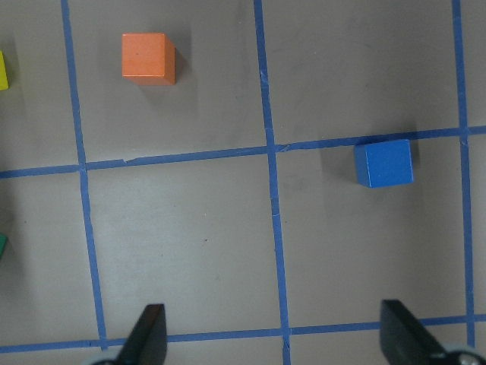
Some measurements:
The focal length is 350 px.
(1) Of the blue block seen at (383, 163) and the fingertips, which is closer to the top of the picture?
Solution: the blue block seen at (383, 163)
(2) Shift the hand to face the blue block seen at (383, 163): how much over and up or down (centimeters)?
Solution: right: 14.2 cm, then up: 5.2 cm
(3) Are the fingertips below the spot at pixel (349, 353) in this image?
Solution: no
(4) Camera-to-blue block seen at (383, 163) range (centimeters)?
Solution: 39.3 cm
